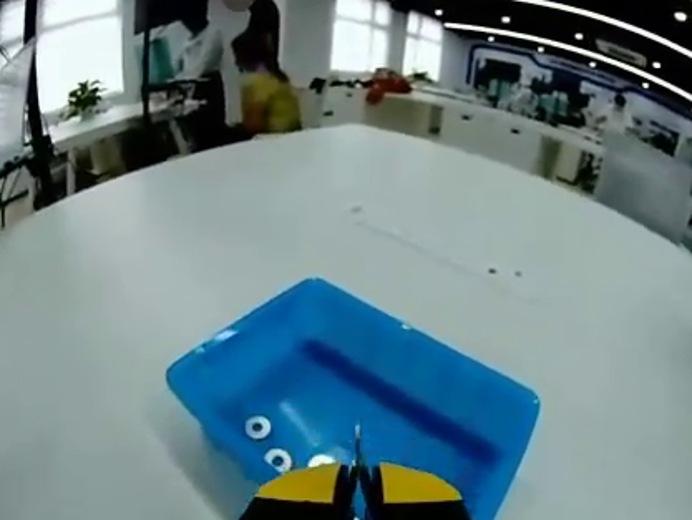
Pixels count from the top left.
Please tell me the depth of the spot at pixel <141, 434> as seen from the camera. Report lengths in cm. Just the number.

17.4

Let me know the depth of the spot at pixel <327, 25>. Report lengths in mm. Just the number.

3777

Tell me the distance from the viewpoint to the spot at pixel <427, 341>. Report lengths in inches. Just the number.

7.5

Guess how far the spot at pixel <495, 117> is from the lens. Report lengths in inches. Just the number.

86.7

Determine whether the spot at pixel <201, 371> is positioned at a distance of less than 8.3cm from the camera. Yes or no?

No.

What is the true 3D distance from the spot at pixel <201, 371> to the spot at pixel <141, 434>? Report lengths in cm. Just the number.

6.7

